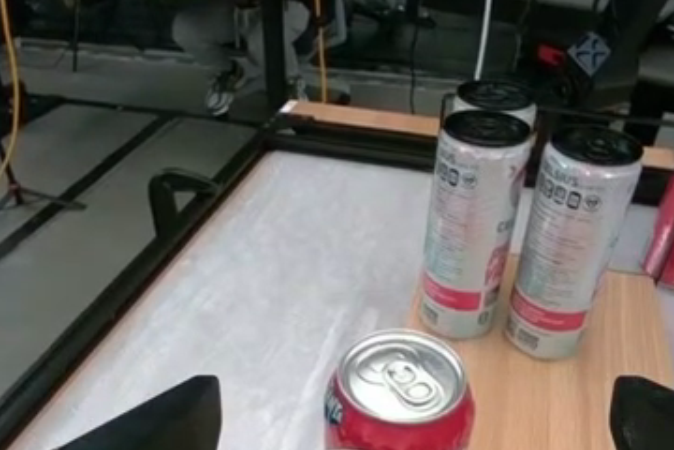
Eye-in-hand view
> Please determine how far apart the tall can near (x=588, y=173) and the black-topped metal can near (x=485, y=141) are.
Roughly 6.2 centimeters.
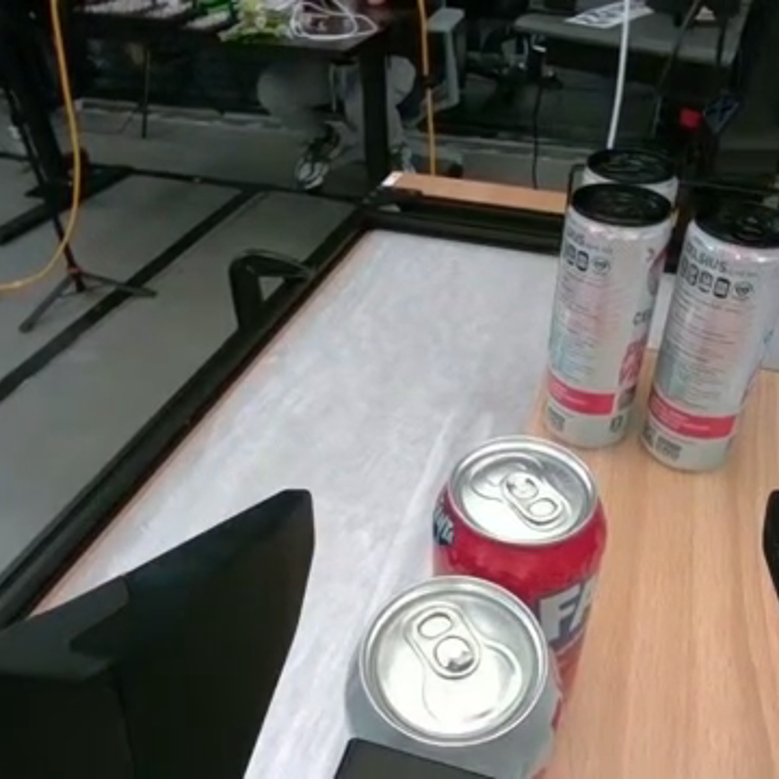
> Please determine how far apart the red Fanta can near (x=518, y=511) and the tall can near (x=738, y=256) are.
Roughly 18.2 centimeters.
